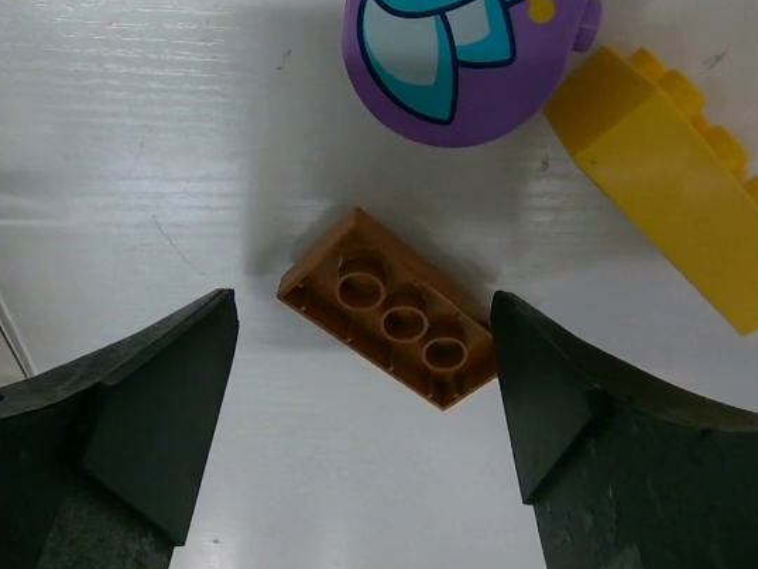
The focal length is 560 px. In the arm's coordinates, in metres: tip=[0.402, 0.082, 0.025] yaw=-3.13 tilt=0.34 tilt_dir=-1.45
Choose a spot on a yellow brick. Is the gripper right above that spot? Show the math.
Yellow brick: pixel (688, 206)
Spot straight below the gripper: (361, 303)
Gap right in the picture ≈ 0.067 m
Gap up in the picture ≈ 0.041 m
Picture right, in the arm's axes = (cos(yaw), sin(yaw)) = (cos(-3.13), sin(-3.13)) = (-1.000, -0.012)
Picture up, in the arm's axes = (-sin(yaw), cos(yaw)) = (0.012, -1.000)
Move = gap right × picture right + gap up × picture up = 0.067 × (-1.000, -0.012) + 0.041 × (0.012, -1.000) = (-0.067, -0.042) m
Target = tip + move = (0.402, 0.082) + (-0.067, -0.042) = (0.335, 0.040) m
Distance to move = √((-0.067)² + (-0.042)²) = 0.079 m
Lined up (within 0.02 m)? 0.079 ≥ 0.02, so no
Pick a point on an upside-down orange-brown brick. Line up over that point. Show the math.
Upside-down orange-brown brick: pixel (393, 328)
Spot straight below the gripper: (361, 303)
Gap right in the picture ≈ 0.009 m
Gap up in the picture ≈ -0.009 m
Picture right, in the arm's axes = (cos(yaw), sin(yaw)) = (cos(-3.13), sin(-3.13)) = (-1.000, -0.012)
Picture up, in the arm's axes = (-sin(yaw), cos(yaw)) = (0.012, -1.000)
Move = gap right × picture right + gap up × picture up = 0.009 × (-1.000, -0.012) + (-0.009) × (0.012, -1.000) = (-0.009, 0.009) m
Target = tip + move = (0.402, 0.082) + (-0.009, 0.009) = (0.393, 0.091) m
Distance to move = √((-0.009)² + 0.009²) = 0.013 m
Lined up before the move (within 0.02 m)? 0.013 < 0.02, so yes
